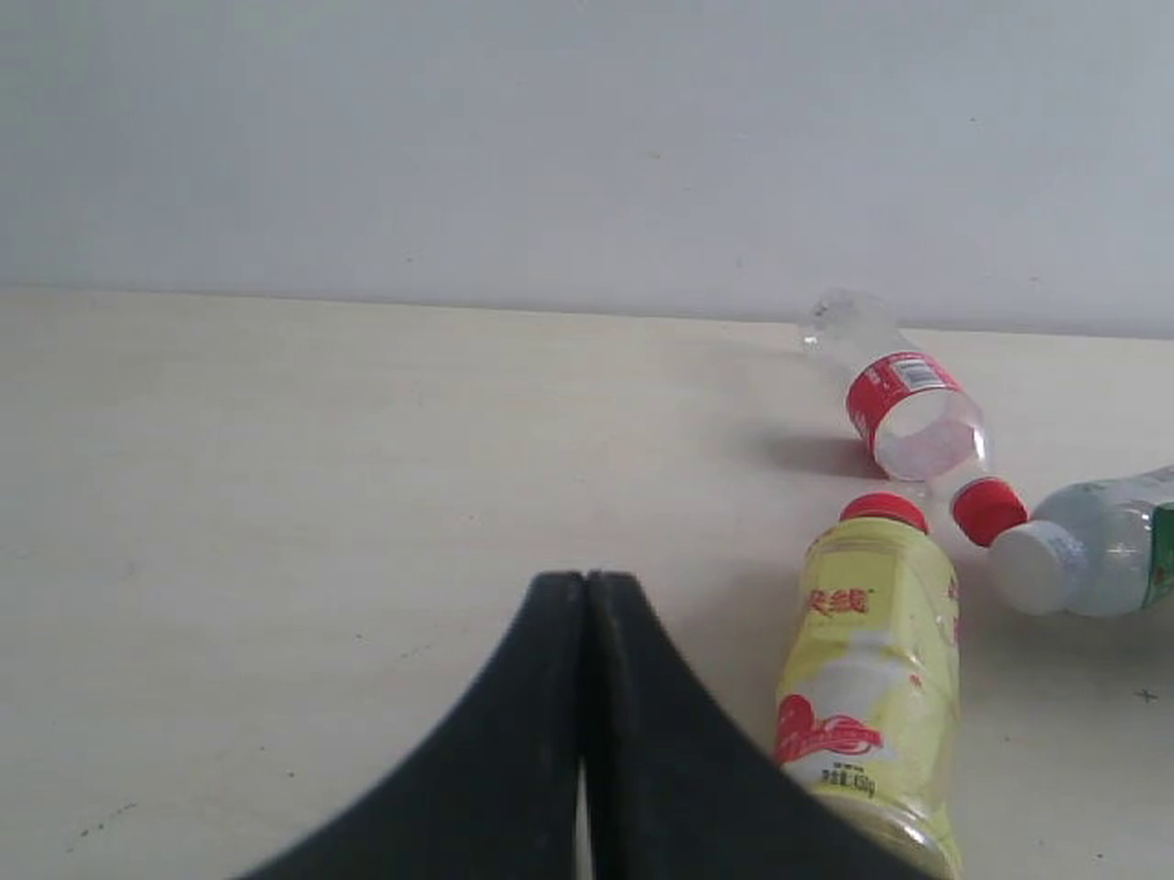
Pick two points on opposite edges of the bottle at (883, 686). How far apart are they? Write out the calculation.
Physical size ≈ 6.3 cm
Endpoints: (778, 687), (957, 686)
Size in the image = sqrt((957 - 778)^2 + (687 - 686)^2) = 179 px
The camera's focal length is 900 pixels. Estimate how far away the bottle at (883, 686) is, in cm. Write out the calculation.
Distance = focal length * physical size / size in the image = 900 * 6.3 / 179 = 31.7 cm
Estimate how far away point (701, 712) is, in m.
0.083
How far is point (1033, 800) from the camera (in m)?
0.346
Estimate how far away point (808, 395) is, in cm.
61.6
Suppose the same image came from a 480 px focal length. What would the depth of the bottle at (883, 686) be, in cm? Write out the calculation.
Distance = focal length * physical size / size in the image = 480 * 6.3 / 179 = 16.9 cm
